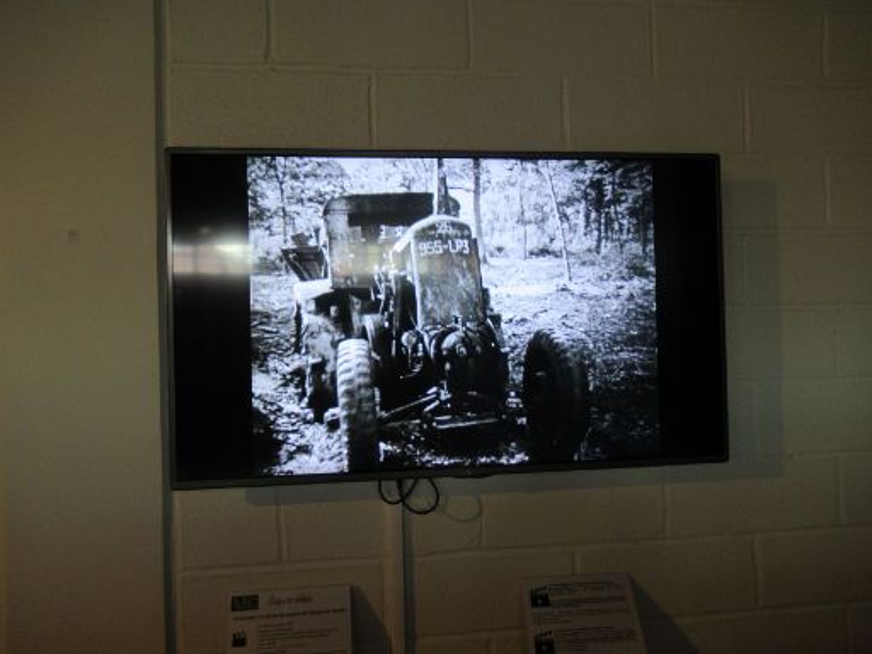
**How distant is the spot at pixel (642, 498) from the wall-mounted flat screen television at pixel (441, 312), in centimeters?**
Approximately 72 cm.

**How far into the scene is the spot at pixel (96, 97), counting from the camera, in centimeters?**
The spot at pixel (96, 97) sits about 161 cm away.

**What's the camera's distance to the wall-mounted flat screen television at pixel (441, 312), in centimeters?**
156 cm or so.

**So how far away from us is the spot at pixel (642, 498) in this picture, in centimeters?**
176 cm from the camera.

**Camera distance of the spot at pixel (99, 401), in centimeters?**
Estimated at 159 cm.

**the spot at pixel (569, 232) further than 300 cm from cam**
no

